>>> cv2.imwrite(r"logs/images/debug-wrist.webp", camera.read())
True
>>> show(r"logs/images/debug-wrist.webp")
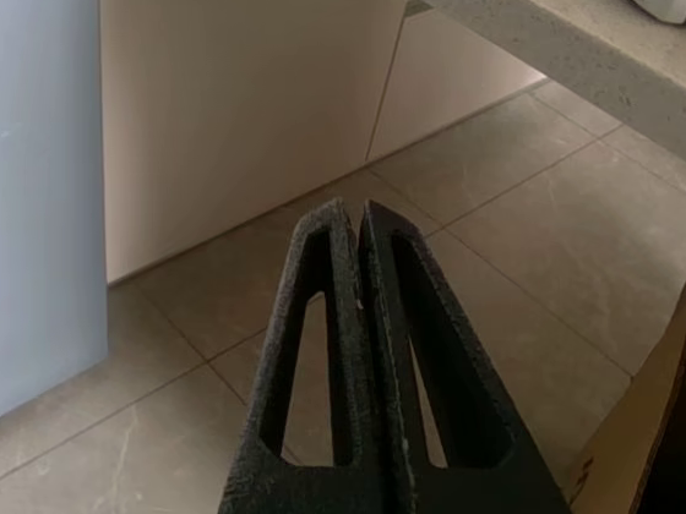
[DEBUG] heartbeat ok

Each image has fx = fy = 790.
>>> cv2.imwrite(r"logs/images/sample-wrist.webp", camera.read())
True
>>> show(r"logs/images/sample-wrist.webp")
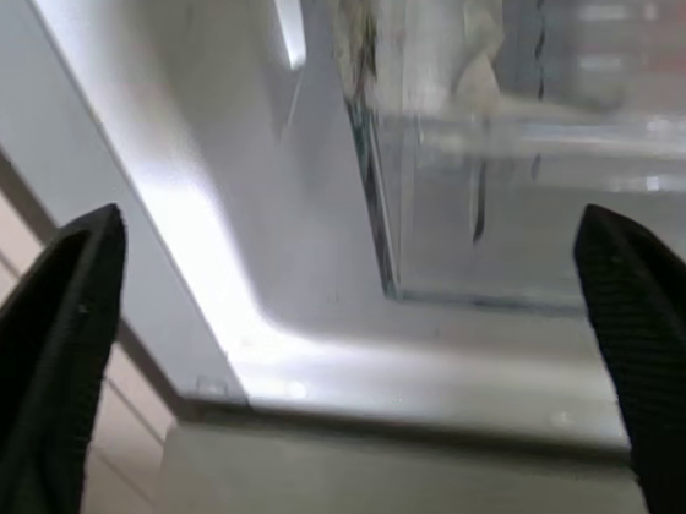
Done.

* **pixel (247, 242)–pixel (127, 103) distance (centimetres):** 6.3
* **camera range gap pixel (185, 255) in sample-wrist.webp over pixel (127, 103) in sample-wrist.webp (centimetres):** 4.5
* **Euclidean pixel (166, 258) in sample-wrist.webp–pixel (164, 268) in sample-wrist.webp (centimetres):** 0.4
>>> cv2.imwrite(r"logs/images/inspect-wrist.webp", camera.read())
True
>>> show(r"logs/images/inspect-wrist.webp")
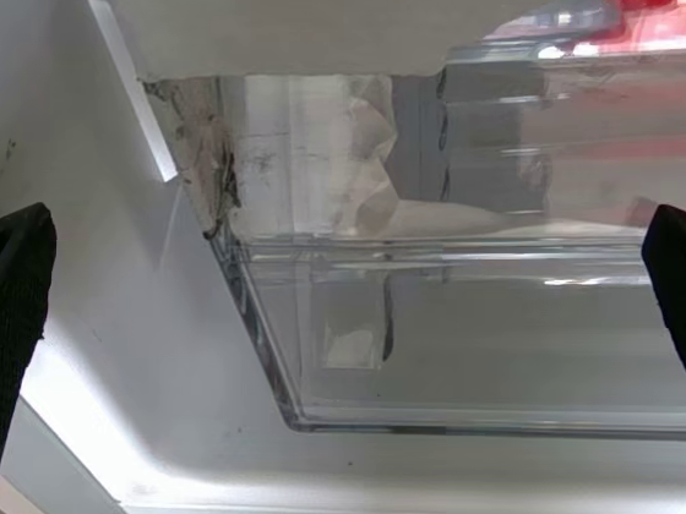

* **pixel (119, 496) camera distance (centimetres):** 22.2
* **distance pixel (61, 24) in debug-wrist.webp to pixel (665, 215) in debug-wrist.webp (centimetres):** 134.1
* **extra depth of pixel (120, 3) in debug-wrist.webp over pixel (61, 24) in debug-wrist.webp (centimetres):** 12.1
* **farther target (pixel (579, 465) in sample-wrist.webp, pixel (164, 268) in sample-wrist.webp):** pixel (579, 465) in sample-wrist.webp
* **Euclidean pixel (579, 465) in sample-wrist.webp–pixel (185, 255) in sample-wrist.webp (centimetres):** 14.8
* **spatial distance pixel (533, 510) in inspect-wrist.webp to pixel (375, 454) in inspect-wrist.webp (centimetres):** 4.4
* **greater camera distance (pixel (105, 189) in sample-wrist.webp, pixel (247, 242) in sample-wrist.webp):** pixel (247, 242) in sample-wrist.webp
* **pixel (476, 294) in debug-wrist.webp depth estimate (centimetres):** 145.4
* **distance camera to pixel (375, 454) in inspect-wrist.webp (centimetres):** 21.5
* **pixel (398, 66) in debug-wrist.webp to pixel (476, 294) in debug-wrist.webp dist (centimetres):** 43.0
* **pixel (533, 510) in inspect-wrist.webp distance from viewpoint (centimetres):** 21.3
